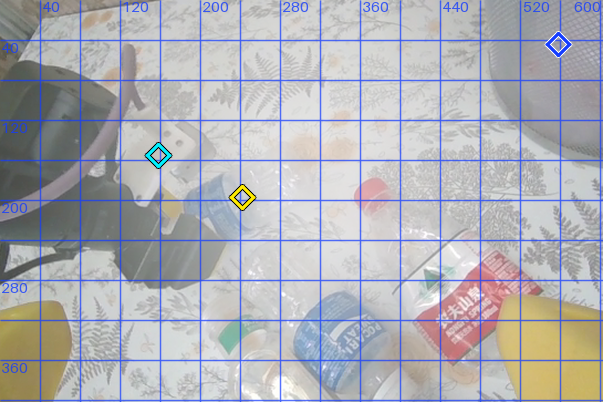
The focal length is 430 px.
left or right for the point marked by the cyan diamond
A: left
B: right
A: left
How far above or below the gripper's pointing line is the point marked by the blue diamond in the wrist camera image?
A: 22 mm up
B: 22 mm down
A: 22 mm up
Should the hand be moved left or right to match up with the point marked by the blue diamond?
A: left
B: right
B: right
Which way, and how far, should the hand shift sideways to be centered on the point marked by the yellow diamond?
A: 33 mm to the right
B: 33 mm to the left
B: 33 mm to the left
